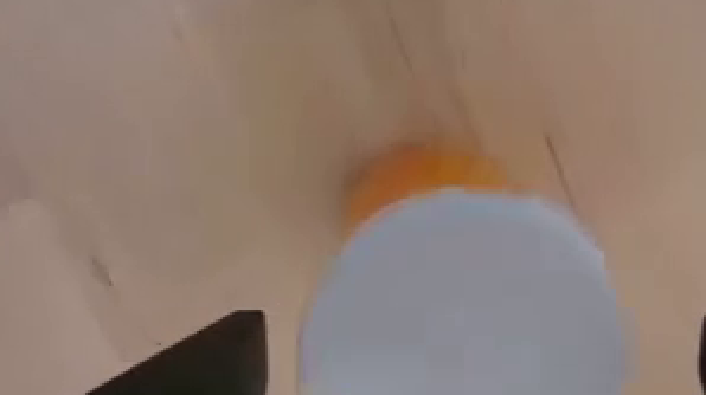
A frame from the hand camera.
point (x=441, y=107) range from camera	16cm
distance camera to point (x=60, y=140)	17cm
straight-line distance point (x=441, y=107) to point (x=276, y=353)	7cm
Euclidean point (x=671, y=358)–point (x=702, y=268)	2cm
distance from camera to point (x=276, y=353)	18cm
